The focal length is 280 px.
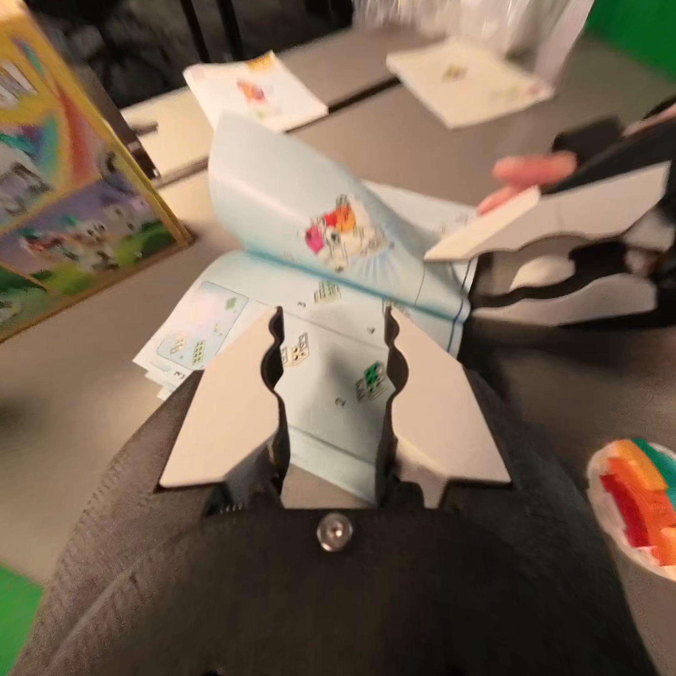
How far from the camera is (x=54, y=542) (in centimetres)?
15.8

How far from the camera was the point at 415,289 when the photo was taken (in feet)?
0.599

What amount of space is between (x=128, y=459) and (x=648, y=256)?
0.230m

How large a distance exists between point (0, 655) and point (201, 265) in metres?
0.244

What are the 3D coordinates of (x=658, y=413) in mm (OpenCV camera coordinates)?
(193, 45, 170)

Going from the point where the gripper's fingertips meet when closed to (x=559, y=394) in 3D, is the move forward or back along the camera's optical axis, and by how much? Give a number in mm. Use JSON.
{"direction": "forward", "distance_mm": 26}

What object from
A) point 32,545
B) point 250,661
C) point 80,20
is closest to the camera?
point 250,661

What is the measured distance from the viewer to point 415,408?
3.12 inches

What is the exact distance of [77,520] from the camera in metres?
0.163

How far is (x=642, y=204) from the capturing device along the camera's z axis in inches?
4.75

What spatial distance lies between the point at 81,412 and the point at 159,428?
0.174 m

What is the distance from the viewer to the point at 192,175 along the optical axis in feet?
0.967

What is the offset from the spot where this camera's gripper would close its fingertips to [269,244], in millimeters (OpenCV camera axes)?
(-45, -46, 34)

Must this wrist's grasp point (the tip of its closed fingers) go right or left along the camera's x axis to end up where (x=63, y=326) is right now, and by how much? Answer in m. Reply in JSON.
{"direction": "left", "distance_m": 0.214}

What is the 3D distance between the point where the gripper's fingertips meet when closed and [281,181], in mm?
83

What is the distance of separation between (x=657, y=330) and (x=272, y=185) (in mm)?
270

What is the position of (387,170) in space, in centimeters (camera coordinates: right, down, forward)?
(4.9, -16.6, 28.2)

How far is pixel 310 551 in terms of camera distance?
0.047 meters

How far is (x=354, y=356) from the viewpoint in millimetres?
187

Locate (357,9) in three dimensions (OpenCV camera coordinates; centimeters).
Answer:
(2.6, -44.5, 38.4)

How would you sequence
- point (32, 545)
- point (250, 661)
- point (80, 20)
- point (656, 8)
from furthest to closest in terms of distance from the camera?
point (80, 20) > point (656, 8) > point (32, 545) > point (250, 661)

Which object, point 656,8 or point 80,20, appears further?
point 80,20

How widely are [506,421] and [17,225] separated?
27.6cm

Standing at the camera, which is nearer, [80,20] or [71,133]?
[71,133]

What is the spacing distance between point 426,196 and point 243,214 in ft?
0.560

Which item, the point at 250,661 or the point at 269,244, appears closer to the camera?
the point at 250,661

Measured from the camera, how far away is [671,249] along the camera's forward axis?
0.437 ft
